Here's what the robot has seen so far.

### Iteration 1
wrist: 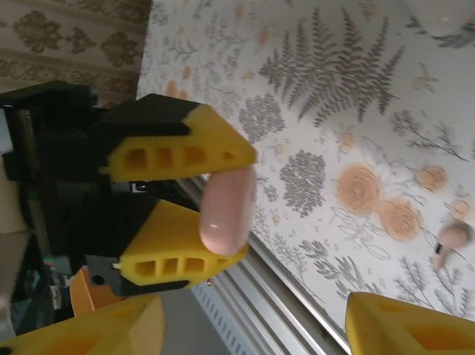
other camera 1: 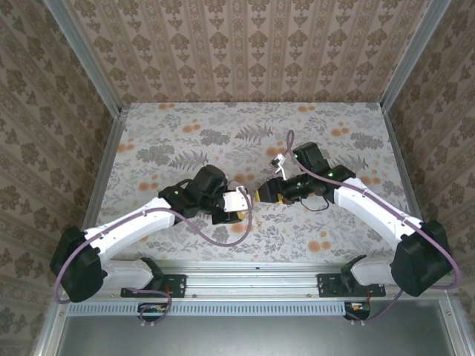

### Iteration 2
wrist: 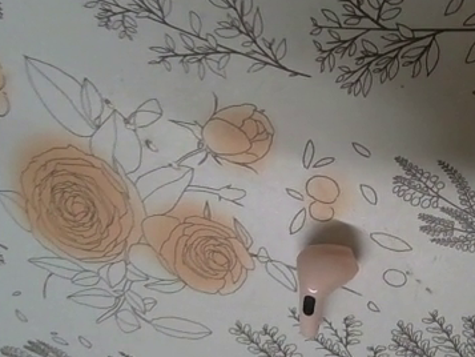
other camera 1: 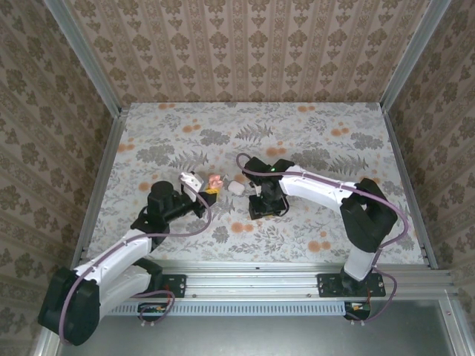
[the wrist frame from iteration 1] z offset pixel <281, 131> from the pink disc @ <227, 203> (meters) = 0.186
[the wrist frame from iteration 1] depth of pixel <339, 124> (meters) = 0.274
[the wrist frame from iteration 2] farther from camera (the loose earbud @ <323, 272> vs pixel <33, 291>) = pixel <33, 291>
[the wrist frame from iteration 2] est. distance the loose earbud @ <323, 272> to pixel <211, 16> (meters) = 0.068
